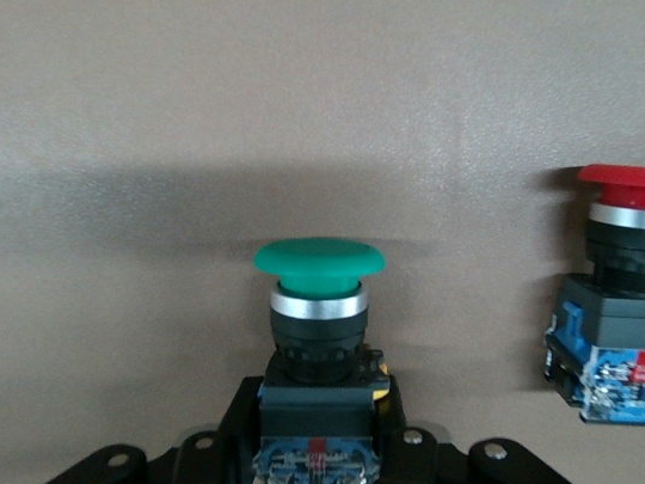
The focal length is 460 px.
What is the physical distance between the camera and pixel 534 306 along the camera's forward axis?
0.157 m

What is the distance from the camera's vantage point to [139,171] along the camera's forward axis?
0.517 feet

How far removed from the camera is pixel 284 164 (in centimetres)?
15.5

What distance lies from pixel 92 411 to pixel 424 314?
123mm

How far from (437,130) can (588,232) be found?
0.186ft

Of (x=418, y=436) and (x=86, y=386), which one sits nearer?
(x=418, y=436)

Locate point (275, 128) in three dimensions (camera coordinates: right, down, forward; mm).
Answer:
(-15, -38, 153)

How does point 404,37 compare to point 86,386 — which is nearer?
point 404,37

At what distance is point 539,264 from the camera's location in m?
0.155

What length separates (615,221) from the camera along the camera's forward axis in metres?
0.128

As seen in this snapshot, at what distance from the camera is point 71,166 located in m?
0.158

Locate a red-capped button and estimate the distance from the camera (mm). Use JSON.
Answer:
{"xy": [633, 302], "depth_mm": 128}

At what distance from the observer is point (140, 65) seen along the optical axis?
0.153 meters

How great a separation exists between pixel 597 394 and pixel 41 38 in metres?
0.207

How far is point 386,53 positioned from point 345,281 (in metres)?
0.076

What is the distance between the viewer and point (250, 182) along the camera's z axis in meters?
0.156

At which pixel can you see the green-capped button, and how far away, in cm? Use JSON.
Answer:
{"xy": [319, 258], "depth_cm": 12.7}

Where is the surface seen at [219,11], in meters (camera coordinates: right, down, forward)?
(-0.033, -0.075, 0.149)

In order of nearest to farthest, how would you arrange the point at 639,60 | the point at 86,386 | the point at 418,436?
the point at 418,436 < the point at 639,60 < the point at 86,386
